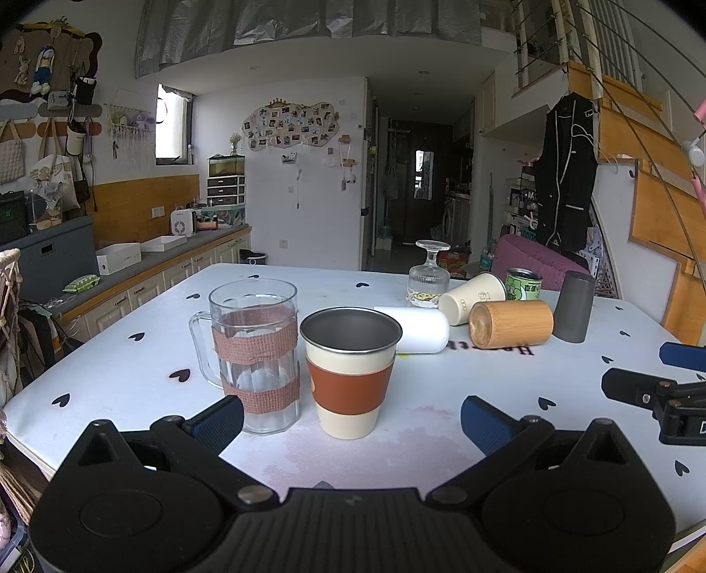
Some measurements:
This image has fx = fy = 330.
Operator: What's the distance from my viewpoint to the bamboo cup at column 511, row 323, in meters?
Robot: 0.430 meters.
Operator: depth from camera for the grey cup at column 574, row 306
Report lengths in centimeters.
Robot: 47.1 centimeters.
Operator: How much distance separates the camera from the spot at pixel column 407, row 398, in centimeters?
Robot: 35.6 centimeters.
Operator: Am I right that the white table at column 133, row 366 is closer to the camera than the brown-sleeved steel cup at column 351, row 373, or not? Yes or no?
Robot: No.
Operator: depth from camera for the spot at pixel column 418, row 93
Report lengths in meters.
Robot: 2.737 meters.
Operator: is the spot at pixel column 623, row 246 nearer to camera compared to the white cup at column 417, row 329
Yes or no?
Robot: No.
